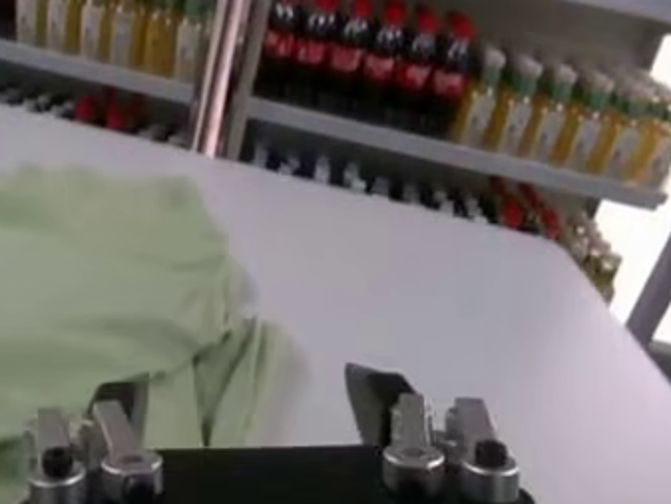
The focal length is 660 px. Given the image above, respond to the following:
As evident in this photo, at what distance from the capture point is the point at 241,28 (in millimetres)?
1240

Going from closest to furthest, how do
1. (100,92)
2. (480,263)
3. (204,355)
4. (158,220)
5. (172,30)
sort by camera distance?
(204,355)
(158,220)
(480,263)
(172,30)
(100,92)

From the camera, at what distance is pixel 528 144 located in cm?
141.9

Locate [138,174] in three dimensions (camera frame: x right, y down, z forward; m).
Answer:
(-0.189, -0.074, 0.613)

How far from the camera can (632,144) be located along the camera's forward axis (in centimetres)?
141.1

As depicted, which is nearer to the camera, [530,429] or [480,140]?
[530,429]

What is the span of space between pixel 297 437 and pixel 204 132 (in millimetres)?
1044

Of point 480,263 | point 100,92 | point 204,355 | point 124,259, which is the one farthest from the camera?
point 100,92

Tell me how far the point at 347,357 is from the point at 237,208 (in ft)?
0.739

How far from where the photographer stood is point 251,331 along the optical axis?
41.1 cm

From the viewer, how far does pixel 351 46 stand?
1.360 m

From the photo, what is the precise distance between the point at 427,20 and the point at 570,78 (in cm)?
30.0

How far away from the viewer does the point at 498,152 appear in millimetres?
1421

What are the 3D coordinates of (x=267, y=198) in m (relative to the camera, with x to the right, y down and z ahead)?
(-0.067, -0.052, 0.641)

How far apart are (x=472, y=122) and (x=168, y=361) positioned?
3.785 feet

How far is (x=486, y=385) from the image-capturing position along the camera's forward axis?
0.442 metres

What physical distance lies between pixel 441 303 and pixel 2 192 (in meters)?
0.349

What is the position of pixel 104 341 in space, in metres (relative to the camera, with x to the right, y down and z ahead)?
(-0.131, 0.051, 0.361)

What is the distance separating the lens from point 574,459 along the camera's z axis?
1.302 feet

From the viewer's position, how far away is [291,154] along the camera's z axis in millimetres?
1599

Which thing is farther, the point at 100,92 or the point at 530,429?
the point at 100,92

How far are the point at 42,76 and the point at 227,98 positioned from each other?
2.051ft

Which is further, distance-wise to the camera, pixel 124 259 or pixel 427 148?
pixel 427 148
